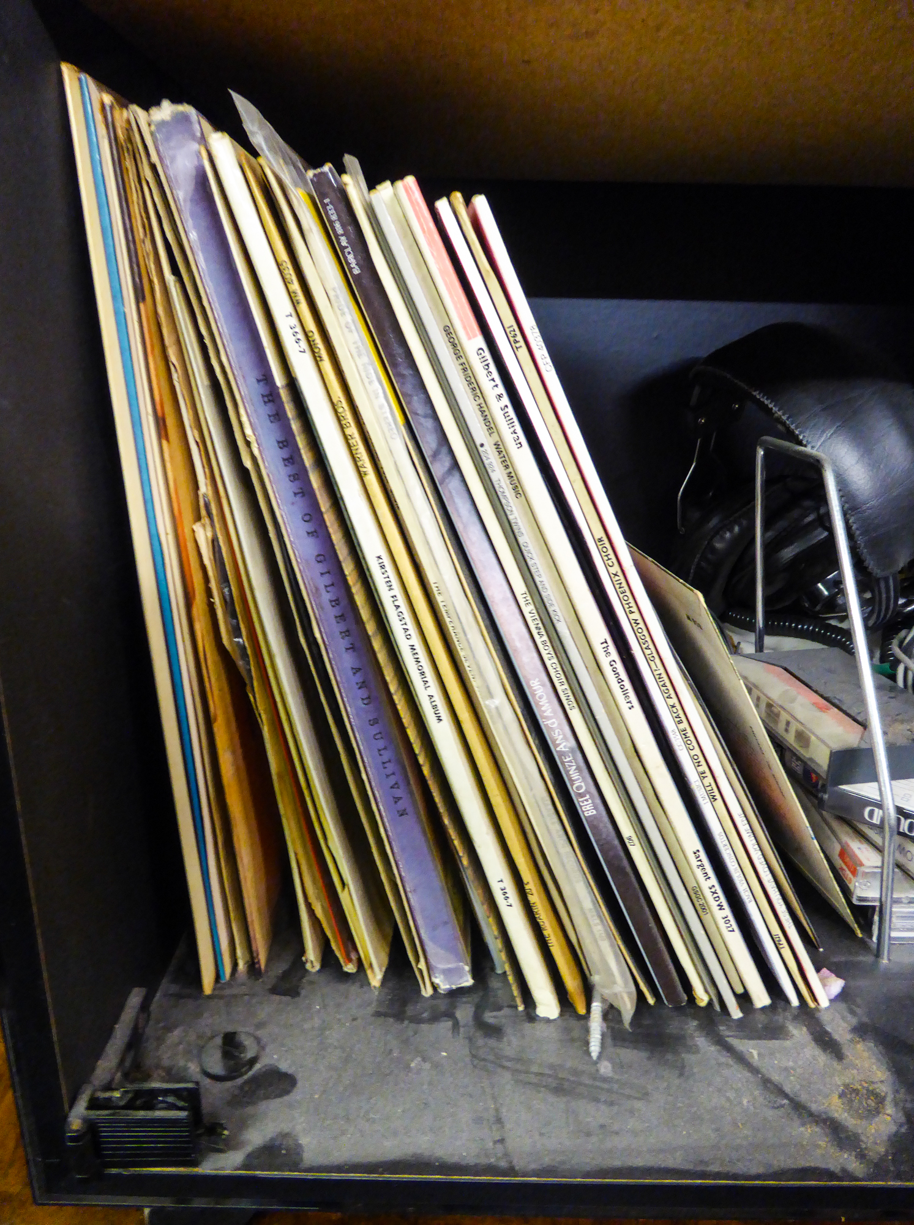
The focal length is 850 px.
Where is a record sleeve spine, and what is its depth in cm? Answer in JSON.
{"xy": [385, 584], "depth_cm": 28.2}
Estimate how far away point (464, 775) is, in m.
0.289
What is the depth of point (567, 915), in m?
0.302
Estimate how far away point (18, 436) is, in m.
0.250
